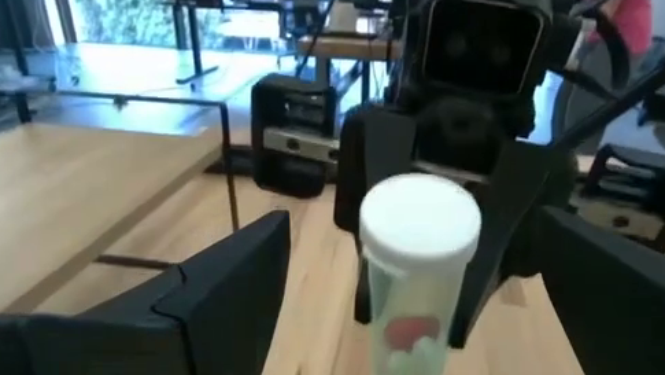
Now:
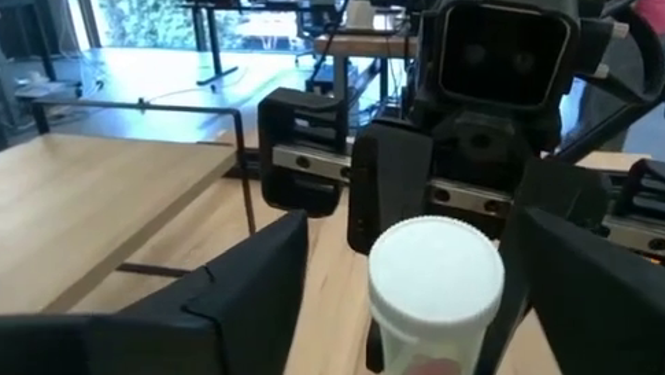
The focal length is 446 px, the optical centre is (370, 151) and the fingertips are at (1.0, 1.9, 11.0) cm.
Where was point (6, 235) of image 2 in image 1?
out of view
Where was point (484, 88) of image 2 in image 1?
[466, 82]
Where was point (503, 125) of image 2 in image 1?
[482, 111]
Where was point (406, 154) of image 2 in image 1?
[392, 136]
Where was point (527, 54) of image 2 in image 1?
[504, 46]
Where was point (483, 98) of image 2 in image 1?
[463, 86]
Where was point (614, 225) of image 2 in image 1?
[581, 205]
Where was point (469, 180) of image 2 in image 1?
[449, 163]
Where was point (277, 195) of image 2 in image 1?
[267, 177]
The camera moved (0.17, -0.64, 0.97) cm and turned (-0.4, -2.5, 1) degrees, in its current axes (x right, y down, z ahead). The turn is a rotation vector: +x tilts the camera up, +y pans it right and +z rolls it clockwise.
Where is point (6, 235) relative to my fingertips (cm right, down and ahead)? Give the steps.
Same point in image 1: out of view, so can't triangulate
Depth by eye ≈ 25.7 cm
Right of the camera ≈ -21.3 cm
Down from the camera ≈ 4.9 cm
From the fingertips = (right, down, depth) - fingertips = (-21.3, 4.9, 25.7) - (1.0, 1.9, 11.0) = (-22.3, 3.0, 14.7) cm
If I closed now, would that point be between the fingertips? no
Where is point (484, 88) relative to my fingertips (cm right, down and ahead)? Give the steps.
Same point in image 1: (466, 82)
Lens distortion: small
Corrected for the turn = (466, 82) rotated by (0.4, 2.5, -1) degrees = (485, 76)
Disparity in y = 76 - 88 = -12 px
Pixels from centre = 76 - 151 = -75 px
Depth = (focal length × move down - pixels from centre × move ahead) / disparity = (446 × (-0.64) - (-75) × 0.97) / (-12) = (-285.44 - (-72.75)) / (-12) = -212.69 / (-12) = 17.7 cm
Right of the camera = (x - centre x) × depth / focal length = (484 - 370) × 17.7 / 446 = 4.5 cm
Down from the camera = (y - centre y) × depth / focal length = (88 - 151) × 17.7 / 446 = -2.5 cm
From the fingertips = (right, down, depth) - fingertips = (4.5, -2.5, 17.7) - (1.0, 1.9, 11.0) = (3.5, -4.4, 6.7) cm
If I closed now, would that point be between the fingertips? no
